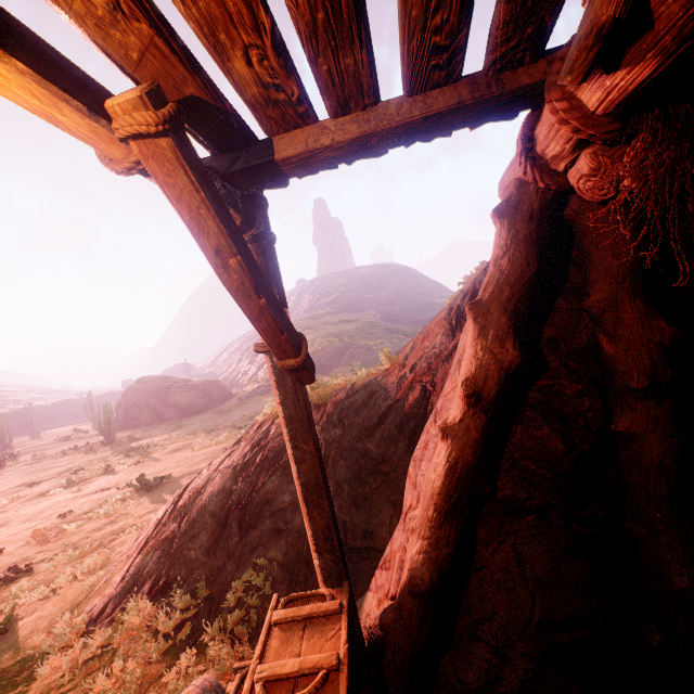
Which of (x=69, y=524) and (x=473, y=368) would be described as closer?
(x=473, y=368)

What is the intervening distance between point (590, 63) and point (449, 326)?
452 cm

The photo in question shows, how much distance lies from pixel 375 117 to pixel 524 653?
383 centimetres

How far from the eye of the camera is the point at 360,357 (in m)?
40.2

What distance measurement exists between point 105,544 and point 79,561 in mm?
1362

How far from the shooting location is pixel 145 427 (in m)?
32.3

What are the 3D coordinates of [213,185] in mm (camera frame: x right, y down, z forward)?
(-715, -859, 1852)

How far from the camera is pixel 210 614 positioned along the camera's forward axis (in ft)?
15.0

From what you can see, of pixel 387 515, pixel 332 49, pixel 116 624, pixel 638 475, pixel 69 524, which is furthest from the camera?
pixel 69 524

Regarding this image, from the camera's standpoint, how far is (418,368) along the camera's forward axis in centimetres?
556

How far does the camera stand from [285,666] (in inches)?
88.4

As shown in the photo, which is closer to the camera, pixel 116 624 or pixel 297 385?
pixel 297 385

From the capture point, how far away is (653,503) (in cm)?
224

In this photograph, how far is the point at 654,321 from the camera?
218 centimetres

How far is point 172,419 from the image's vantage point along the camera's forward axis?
3425 centimetres

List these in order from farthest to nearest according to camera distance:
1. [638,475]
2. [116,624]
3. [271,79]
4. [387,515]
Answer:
[116,624], [387,515], [638,475], [271,79]

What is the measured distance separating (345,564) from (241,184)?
10.9 feet

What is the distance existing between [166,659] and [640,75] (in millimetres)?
6649

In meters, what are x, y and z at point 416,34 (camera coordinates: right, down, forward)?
(0.33, -1.49, 1.65)

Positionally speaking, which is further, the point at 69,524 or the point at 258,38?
the point at 69,524

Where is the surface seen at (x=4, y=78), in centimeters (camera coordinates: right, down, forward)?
(-115, -90, 117)

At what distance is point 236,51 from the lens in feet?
5.22

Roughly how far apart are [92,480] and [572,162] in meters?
19.5
